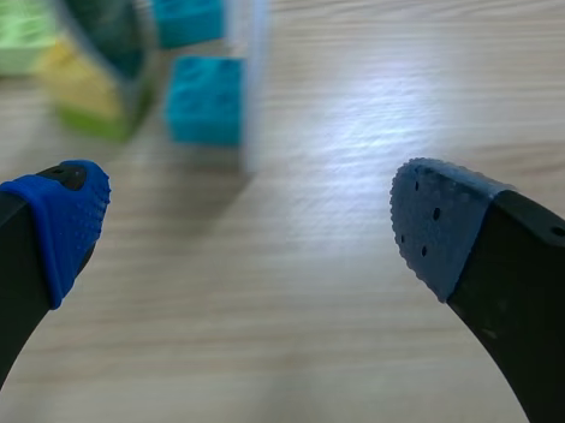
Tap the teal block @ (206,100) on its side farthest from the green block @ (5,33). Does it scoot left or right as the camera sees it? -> left
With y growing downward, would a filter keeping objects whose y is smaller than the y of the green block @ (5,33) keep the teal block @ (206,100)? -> no
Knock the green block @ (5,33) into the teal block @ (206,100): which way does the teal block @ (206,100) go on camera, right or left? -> right
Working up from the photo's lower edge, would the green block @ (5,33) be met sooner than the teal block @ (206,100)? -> no
